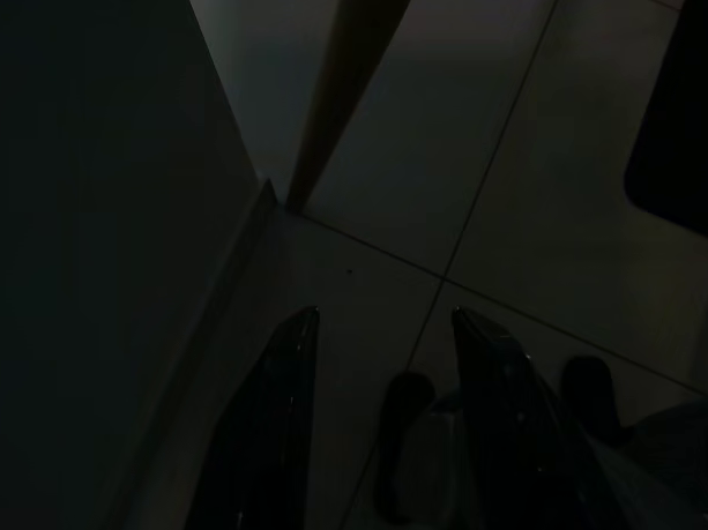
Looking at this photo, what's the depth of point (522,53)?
I'd say 31.3 in.
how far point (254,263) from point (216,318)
They're about 3.8 in apart.
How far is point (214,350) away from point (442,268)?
About 13.8 in apart.
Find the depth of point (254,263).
Close to 27.2 in.
